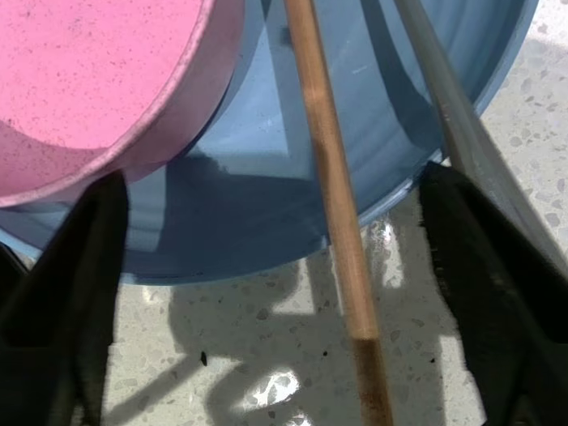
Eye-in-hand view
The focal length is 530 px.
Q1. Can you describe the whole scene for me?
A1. A gripper with dark fingers is seen from above, over a pale, shiny speckled surface. Between and beyond the fingers are a round blue dish with a pink container on it, a thin brown wooden-looking stick and a grey rod. Shadows and bright reflections fall across the surface.

Q2. Estimate how far from the lens the point at pixel [441, 83] is. Give it in inches. Digits only.
A2. 5.5

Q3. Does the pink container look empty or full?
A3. The part of it in view looks empty, apart from some small dark specks.

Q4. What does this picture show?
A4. It shows a close-up of round pink and blue dishware on a speckled surface, with a brown stick and a grey rod lying across it, between dark gripper fingers.

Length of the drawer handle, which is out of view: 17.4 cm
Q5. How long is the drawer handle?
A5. 17.4 cm

